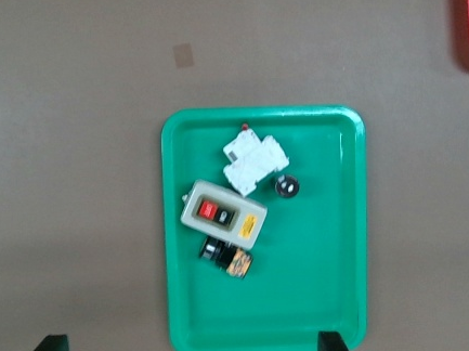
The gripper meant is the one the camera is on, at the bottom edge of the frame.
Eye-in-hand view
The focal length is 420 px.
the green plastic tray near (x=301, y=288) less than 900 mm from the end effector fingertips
Yes
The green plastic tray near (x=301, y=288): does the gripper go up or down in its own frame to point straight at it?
Down
